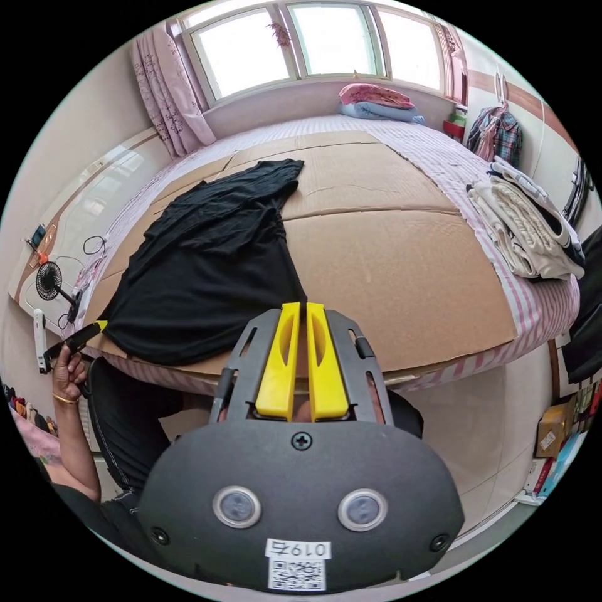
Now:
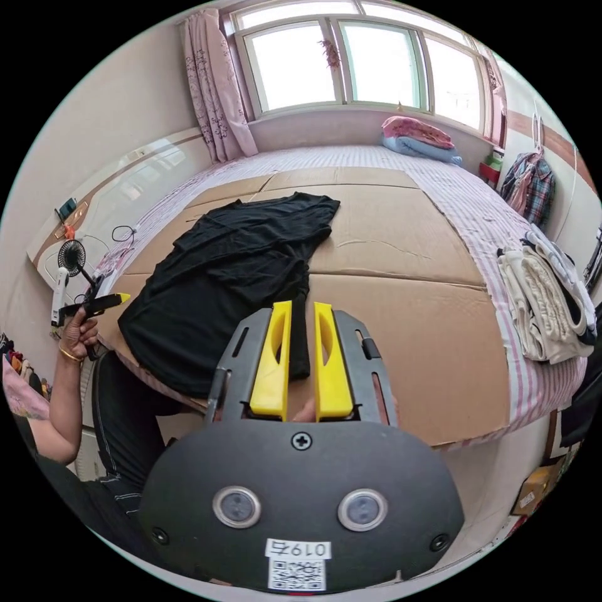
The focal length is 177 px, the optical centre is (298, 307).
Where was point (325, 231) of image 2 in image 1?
[292, 183]
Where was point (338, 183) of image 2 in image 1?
[300, 148]
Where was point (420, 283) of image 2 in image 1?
[393, 211]
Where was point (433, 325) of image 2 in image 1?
[414, 244]
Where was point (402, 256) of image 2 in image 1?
[371, 193]
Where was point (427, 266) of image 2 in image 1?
[397, 198]
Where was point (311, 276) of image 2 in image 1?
[285, 222]
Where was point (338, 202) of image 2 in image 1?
[302, 162]
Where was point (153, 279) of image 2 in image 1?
[129, 271]
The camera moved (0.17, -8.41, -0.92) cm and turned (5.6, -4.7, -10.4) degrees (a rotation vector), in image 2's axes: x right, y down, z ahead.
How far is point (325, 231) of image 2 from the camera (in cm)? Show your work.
Same point in image 1: (292, 183)
Lens distortion: too large to triangulate
Depth by eye ≈ 46.0 cm
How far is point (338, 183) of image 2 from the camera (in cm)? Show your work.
Same point in image 1: (300, 148)
Lens distortion: too large to triangulate
Depth by eye ≈ 74.3 cm
